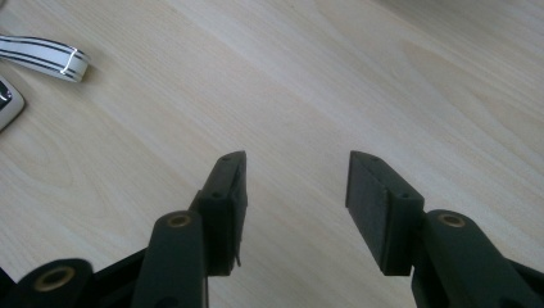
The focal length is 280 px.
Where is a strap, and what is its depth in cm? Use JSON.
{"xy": [44, 57], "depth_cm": 16.3}
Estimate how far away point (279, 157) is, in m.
0.164
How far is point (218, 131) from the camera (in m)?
0.169
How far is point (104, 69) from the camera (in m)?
0.182
